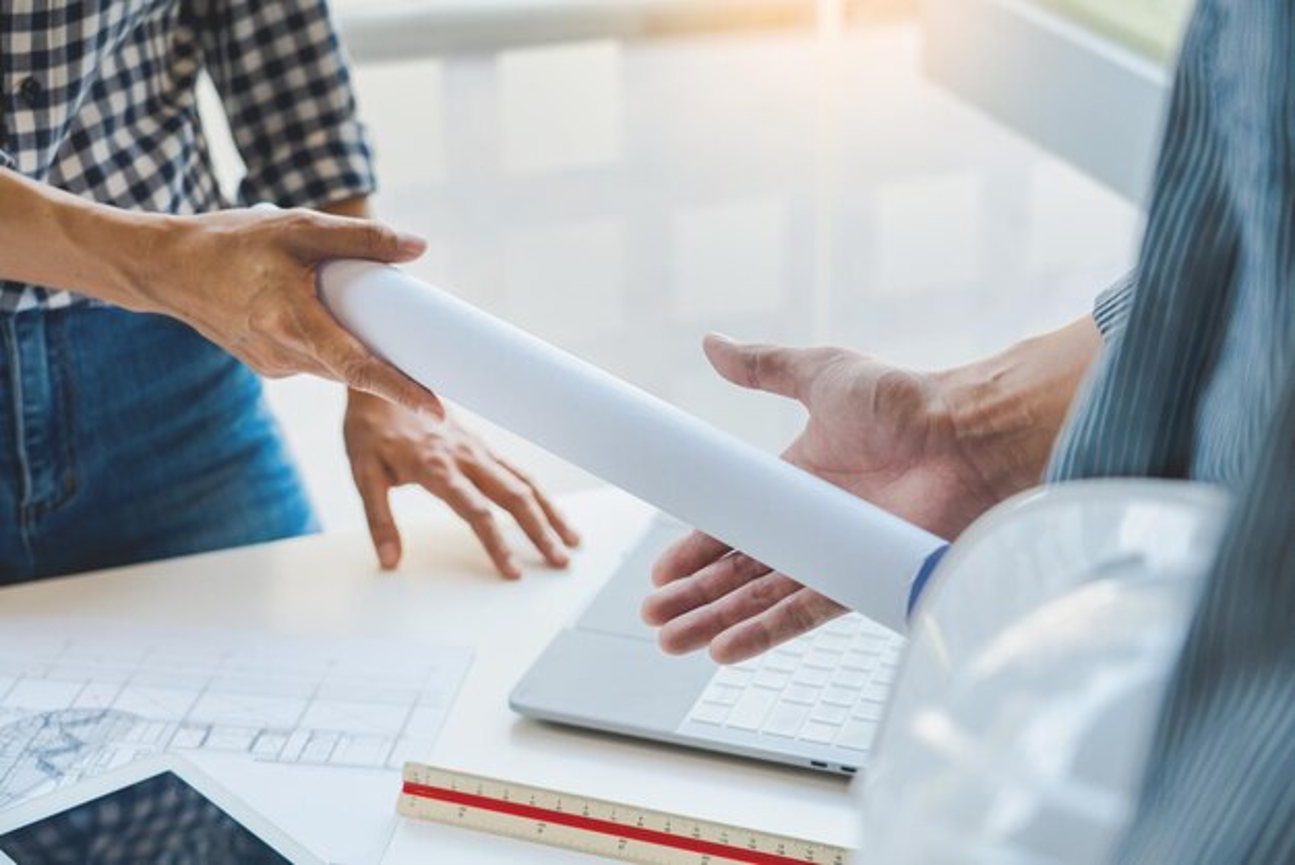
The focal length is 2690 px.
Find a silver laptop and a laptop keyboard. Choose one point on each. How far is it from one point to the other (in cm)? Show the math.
Silver laptop: at (704, 694), depth: about 152.2 cm
Laptop keyboard: at (807, 688), depth: about 152.7 cm
Offset in the image plane: about 5.9 cm
Depth offset = 152.7 - 152.2 = 0.5 cm
Distance = sqrt(offset in the image plane^2 + depth offset^2) = sqrt(5.9^2 + 0.5^2) = 5.9 cm
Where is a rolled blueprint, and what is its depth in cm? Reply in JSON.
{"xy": [636, 441], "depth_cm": 134.7}
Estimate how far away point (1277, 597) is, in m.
0.957
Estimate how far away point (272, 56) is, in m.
1.863
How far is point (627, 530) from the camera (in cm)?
176.1
